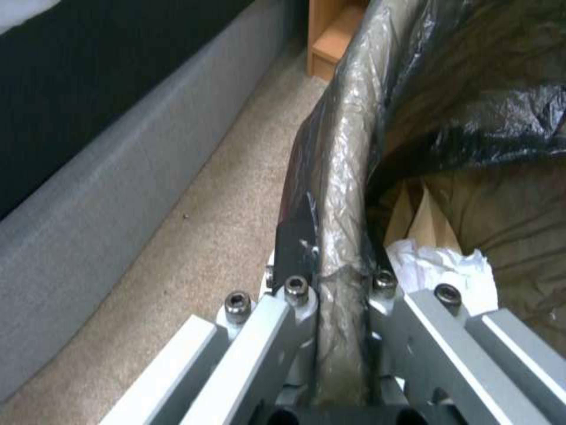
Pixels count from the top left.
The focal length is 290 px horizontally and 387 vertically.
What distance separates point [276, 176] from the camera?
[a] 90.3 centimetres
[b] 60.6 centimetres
[b] 60.6 centimetres
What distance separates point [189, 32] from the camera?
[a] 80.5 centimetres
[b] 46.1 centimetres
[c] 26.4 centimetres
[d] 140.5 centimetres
[b] 46.1 centimetres
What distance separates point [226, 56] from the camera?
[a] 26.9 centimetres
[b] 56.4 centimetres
[b] 56.4 centimetres
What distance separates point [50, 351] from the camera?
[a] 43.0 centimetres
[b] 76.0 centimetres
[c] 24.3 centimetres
[a] 43.0 centimetres
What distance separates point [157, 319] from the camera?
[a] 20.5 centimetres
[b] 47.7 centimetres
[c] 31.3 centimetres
[b] 47.7 centimetres
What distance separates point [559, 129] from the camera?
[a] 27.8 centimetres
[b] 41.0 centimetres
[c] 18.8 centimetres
[c] 18.8 centimetres
